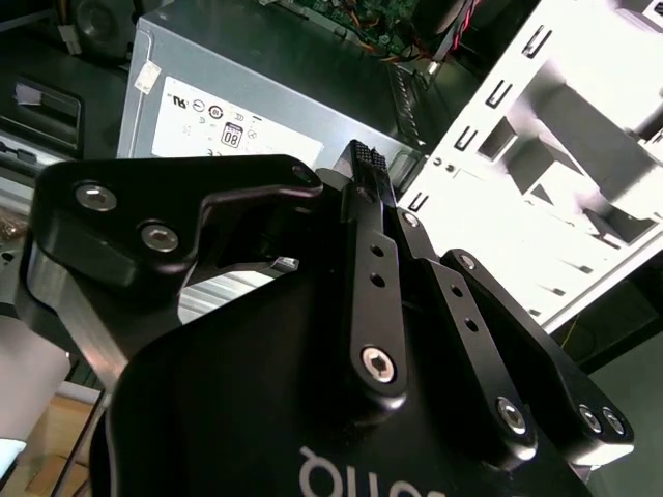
### Compute the norm of the vector from the spot at pixel [104, 360] to the spot at pixel [345, 207]. Use centimeters. Roughly is fine. Say it as you would aloud.
Seven centimetres.

### Compute the norm of the vector from the spot at pixel [206, 386] to the spot at pixel [68, 103]. Use centimeters. Roughly is fine. Say it as you would aloud.
Twenty centimetres.

### Compute the norm of the vector from the spot at pixel [162, 250] to the spot at pixel [494, 146]. Use centimeters. Roughly is fine. Say it as you would aloud.
Thirty-one centimetres.

### Camera-wise, the spot at pixel [104, 360] or the spot at pixel [68, 103], which is closer?
The spot at pixel [104, 360].

### What's the camera depth reading for the spot at pixel [345, 207]? Use centimeters. Roughly is fine. Say it as you would aloud.
Twelve centimetres.

### Compute the depth of the spot at pixel [206, 386] in camera coordinates. Use centimeters. Roughly is fine. Say it as you would aloud.
Six centimetres.

